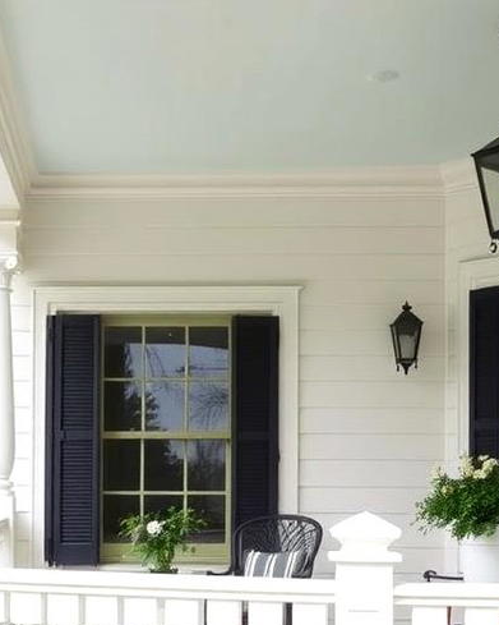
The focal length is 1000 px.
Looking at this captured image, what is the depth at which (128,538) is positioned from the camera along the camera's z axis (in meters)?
6.18

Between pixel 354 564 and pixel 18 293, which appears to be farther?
pixel 18 293

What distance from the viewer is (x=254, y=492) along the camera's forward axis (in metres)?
6.00

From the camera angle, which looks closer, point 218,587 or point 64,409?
point 218,587

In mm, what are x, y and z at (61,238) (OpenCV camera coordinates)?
(-1156, -451, 6254)

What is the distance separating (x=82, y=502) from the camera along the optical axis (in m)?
6.05

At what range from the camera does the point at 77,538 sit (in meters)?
6.00

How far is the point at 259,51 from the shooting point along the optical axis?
441 cm

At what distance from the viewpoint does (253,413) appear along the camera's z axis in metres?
6.06

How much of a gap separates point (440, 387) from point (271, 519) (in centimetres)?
129

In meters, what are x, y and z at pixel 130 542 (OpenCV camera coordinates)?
(-0.74, 1.44, 6.18)

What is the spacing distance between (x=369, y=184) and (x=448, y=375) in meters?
1.23

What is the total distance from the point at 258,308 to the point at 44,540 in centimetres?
193

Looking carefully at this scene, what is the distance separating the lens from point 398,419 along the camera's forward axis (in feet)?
19.7

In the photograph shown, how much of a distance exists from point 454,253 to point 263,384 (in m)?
1.38

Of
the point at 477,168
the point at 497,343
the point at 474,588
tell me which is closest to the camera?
the point at 474,588

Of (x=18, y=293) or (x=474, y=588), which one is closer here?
(x=474, y=588)

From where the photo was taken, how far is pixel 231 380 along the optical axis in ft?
20.1

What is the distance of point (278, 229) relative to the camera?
20.3 ft

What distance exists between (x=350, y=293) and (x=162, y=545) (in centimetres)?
195

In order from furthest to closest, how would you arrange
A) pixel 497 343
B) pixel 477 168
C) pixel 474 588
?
pixel 497 343, pixel 477 168, pixel 474 588

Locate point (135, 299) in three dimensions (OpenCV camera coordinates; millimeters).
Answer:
(-696, -75, 6181)

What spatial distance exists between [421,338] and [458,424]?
1.84 feet
